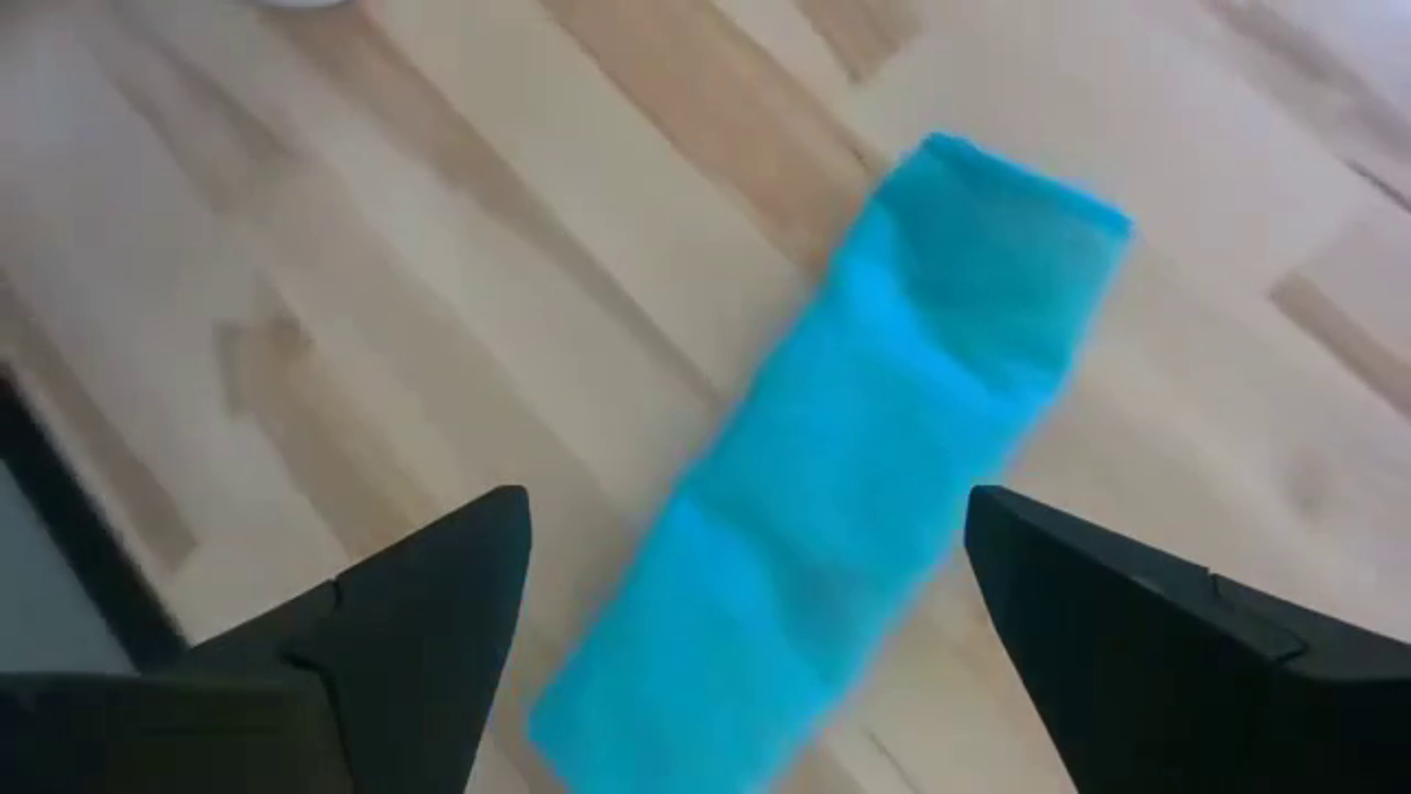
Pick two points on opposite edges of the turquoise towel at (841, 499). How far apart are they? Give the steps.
Actual size ~ 7.1 cm
Edge pixels: (726, 421), (936, 563)
Size in pixels = sqrt((936 - 726)**2 + (563 - 421)**2) = 254 px
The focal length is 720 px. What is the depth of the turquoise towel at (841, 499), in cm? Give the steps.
Distance = focal length * actual size / size in pixels = 720 * 7.1 / 254 = 20.1 cm
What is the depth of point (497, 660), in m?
0.091
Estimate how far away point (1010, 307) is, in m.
0.203
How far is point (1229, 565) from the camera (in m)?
0.199
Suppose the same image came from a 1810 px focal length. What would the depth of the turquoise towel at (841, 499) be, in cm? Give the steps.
Distance = focal length * actual size / size in pixels = 1810 * 7.1 / 254 = 50.6 cm
